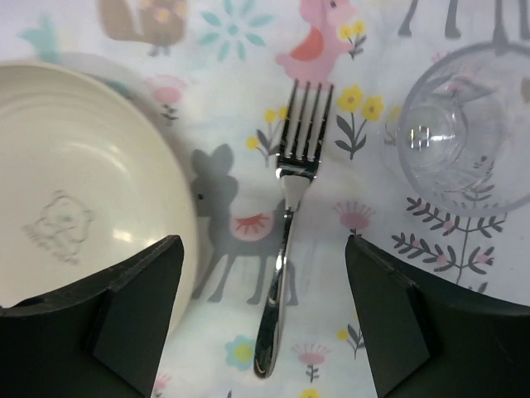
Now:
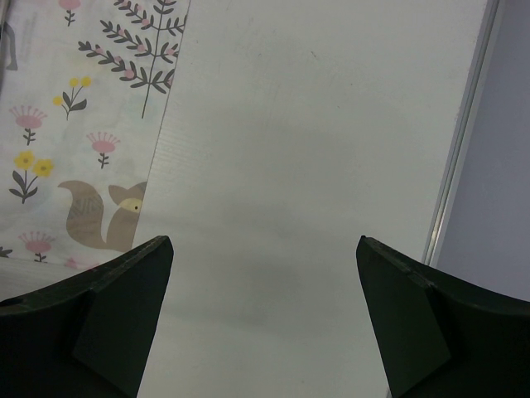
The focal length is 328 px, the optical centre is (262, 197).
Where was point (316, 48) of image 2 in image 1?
out of view
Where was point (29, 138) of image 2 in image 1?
[312, 375]
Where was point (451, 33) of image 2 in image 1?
out of view
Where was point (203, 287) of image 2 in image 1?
out of view
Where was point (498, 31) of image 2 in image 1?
out of view
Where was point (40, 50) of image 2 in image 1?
[321, 280]
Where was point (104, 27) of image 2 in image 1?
[396, 241]
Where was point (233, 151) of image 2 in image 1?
out of view
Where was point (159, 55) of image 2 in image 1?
[468, 265]
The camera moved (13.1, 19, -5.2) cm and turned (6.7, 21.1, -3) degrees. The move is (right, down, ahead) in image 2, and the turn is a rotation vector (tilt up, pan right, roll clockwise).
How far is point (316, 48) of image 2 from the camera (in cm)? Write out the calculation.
Same point in image 1: out of view, so can't triangulate
Estimated depth ≈ 30.9 cm
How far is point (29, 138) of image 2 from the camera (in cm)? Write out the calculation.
Same point in image 1: (312, 375)
Lens distortion: small
Without the rotation = (312, 375) rotated by (-6.7, -21.1, 3) degrees = (177, 432)
Disparity in y = 432 - 138 = 294 px
Pixels from centre = 432 - 197 = 235 px
Depth = (focal length * move down - pixels from centre * move ahead) / disparity = (328 * 19 - 235 * (-5.2)) / 294 = (6232 - (-1222)) / 294 = 7454 / 294 = 25.4 cm
